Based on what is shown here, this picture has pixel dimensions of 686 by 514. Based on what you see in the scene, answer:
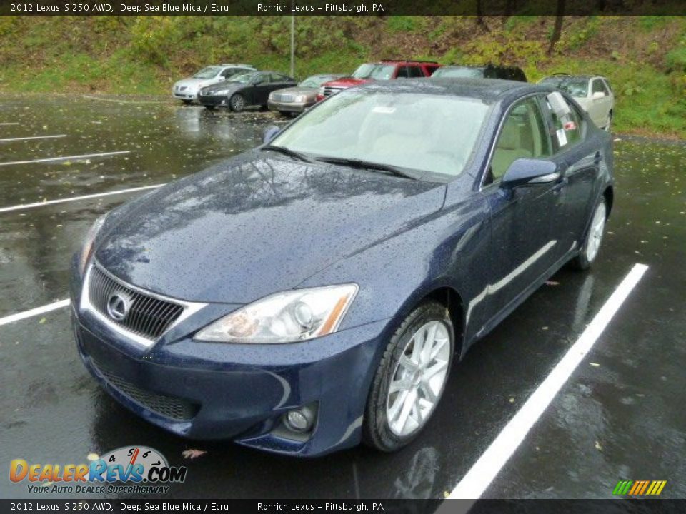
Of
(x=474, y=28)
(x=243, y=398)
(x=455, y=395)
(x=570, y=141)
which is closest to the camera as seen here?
(x=243, y=398)

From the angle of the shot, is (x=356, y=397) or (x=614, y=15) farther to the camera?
(x=614, y=15)

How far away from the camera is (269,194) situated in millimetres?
3193

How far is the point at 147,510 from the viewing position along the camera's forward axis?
2.48 metres

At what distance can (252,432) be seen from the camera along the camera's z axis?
94.9 inches

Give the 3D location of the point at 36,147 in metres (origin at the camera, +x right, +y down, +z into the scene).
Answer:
(-5.78, -2.07, 11.13)

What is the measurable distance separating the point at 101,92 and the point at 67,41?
564cm

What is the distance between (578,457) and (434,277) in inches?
45.2

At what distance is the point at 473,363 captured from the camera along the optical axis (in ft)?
12.2

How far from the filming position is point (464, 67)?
15625 millimetres

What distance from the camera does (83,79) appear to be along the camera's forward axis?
26000mm

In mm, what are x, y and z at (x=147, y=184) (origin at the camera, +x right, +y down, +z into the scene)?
(-2784, -1033, 8398)

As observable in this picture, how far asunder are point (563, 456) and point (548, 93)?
2.73 meters

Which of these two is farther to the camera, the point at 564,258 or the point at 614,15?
the point at 614,15

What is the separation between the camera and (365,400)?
2.50 meters

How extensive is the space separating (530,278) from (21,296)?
3712mm

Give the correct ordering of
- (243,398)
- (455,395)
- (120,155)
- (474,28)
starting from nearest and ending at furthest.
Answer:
(243,398) → (455,395) → (120,155) → (474,28)

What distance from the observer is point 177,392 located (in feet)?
7.78

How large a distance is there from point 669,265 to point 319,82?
16170 mm

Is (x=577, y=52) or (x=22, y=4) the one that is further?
(x=22, y=4)

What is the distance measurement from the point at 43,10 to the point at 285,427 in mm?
33570

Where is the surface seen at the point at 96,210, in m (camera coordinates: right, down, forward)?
(-2.88, -0.54, 6.89)

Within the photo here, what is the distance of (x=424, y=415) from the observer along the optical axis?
2939mm
